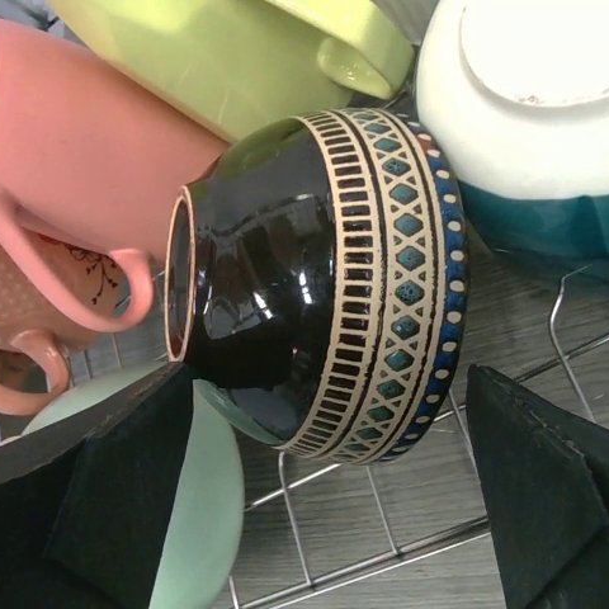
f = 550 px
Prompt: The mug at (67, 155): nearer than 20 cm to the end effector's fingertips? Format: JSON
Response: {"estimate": true}

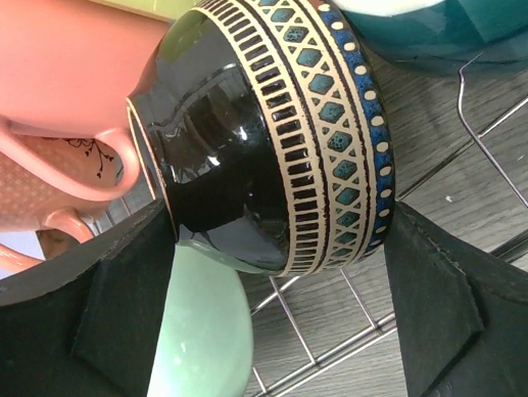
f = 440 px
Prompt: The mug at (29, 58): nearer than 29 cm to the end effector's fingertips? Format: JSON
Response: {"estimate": true}

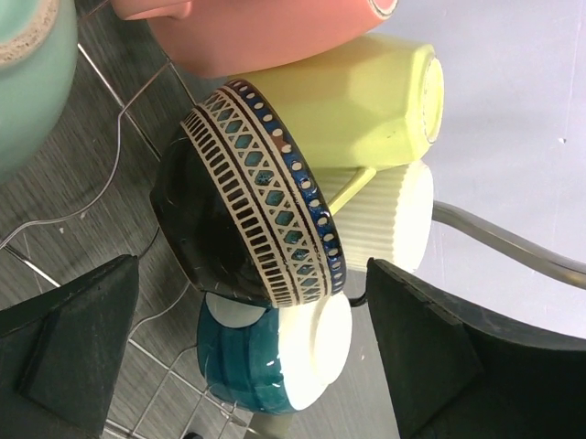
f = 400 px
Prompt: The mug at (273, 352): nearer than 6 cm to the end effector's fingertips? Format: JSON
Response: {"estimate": false}

